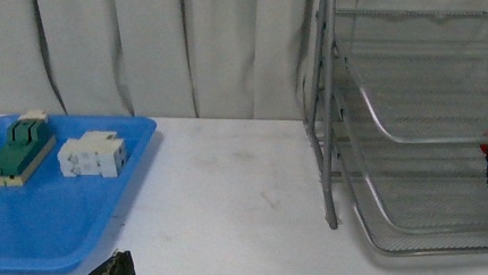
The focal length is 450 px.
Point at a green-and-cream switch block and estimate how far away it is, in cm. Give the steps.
Pixel: (20, 149)
Edges: (6, 142), (38, 165)
Apparent size = √((38 - 6)² + (165 - 142)²) = 39 px
Real size ≈ 5.3 cm
Depth = focal length × real size / apparent size = 450 × 5.3 / 39 = 61.2 cm
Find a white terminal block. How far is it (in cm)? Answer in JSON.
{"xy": [93, 156], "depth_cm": 56.7}
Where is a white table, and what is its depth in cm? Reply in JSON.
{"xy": [236, 272], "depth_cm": 45.7}
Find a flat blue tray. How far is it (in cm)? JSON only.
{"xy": [9, 214], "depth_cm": 52.9}
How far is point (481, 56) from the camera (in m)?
0.67
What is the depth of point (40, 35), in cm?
66.2
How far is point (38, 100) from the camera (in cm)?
71.0
